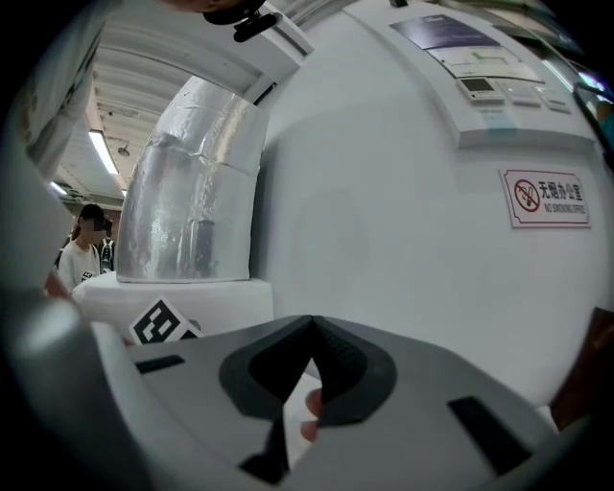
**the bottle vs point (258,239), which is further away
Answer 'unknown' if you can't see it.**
unknown

**Where in the image can you see a silver duct? Answer 'unknown' if you can't see it.**
(191,191)

